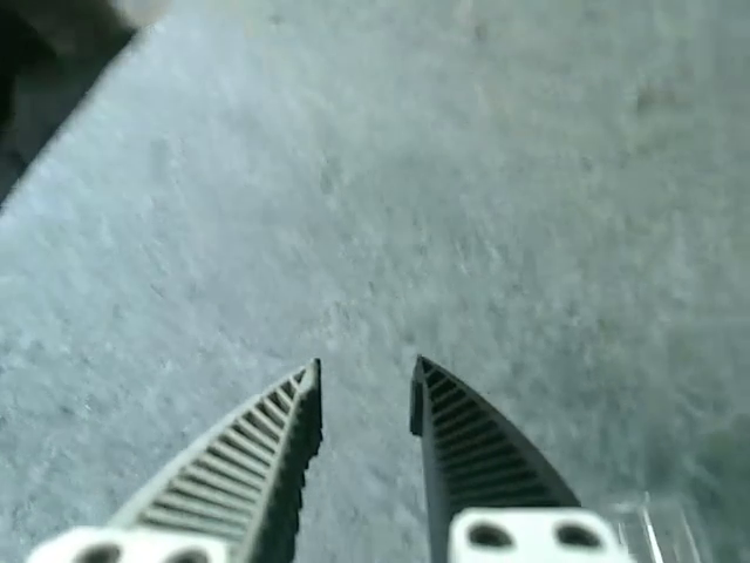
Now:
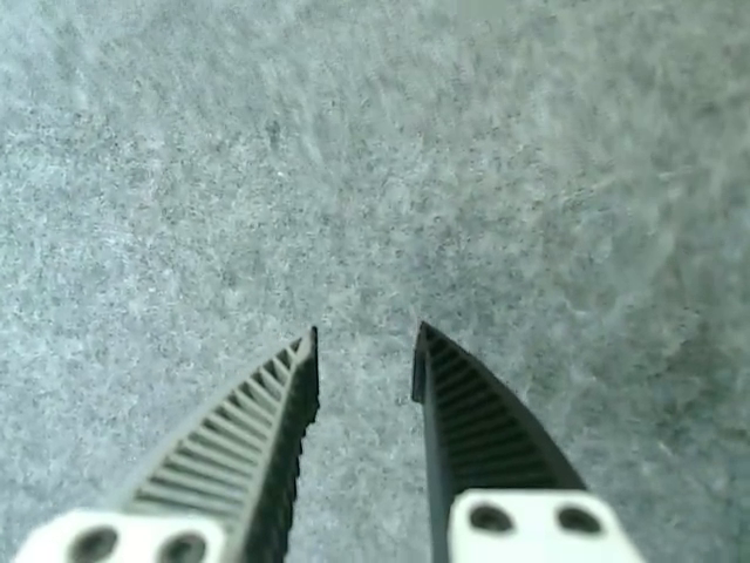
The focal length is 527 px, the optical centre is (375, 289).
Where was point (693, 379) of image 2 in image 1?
out of view
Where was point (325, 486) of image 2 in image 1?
hidden
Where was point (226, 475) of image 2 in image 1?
on the gripper
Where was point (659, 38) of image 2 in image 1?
out of view
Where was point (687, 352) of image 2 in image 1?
out of view
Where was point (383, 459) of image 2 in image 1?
hidden
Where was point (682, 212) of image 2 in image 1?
out of view
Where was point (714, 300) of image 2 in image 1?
out of view
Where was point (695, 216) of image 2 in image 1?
out of view
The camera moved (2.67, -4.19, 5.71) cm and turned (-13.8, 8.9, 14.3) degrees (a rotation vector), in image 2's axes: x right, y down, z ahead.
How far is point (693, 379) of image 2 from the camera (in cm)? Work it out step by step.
In image 1: out of view, so can't triangulate
Depth by eye ≈ 14.9 cm
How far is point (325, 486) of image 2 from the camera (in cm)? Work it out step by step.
In image 1: hidden, so can't triangulate
Depth by eye ≈ 16.8 cm
